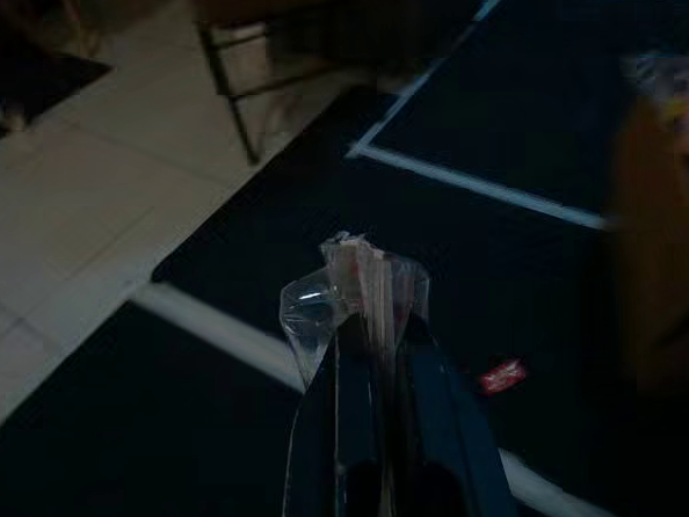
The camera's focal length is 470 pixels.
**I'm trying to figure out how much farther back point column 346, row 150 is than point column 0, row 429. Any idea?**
roughly 381 millimetres

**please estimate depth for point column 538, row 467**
roughly 738 millimetres

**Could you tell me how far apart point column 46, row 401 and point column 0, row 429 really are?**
roughly 91 millimetres

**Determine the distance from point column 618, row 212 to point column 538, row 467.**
roughly 503 millimetres

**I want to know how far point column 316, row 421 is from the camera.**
roughly 72 millimetres

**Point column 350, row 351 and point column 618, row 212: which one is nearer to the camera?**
point column 350, row 351

